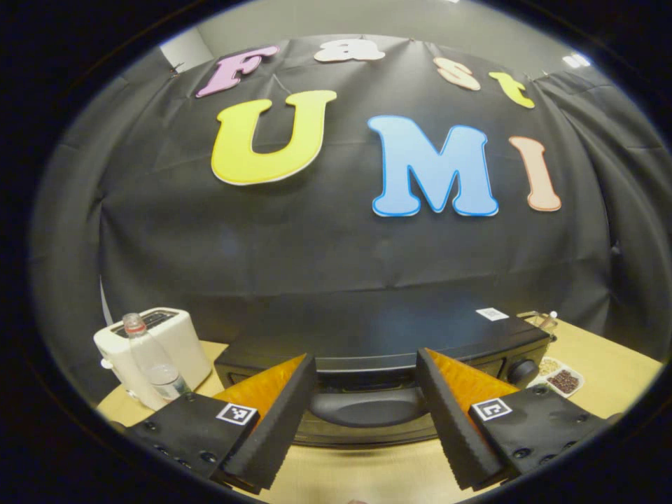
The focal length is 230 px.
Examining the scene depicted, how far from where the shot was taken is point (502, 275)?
0.474 m

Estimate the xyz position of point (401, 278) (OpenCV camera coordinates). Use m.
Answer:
(0.151, 0.071, 0.498)

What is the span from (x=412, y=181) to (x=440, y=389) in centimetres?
50.8

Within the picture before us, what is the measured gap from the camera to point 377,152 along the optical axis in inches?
19.52

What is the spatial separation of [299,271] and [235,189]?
0.280 meters

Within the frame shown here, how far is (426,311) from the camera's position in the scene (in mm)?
272

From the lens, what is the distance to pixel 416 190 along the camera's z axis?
49.1cm

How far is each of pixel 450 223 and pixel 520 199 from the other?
27.4 centimetres

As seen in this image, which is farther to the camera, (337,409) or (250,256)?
(250,256)

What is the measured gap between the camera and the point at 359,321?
0.855ft

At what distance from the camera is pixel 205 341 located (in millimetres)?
532

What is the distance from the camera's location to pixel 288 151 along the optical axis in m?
0.487

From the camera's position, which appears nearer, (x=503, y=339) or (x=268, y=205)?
(x=503, y=339)

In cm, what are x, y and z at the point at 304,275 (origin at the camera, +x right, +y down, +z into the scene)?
(-7.2, 6.1, 50.8)

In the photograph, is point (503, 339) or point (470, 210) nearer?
point (503, 339)

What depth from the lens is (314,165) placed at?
49.7cm

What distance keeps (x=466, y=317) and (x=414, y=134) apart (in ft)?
1.713
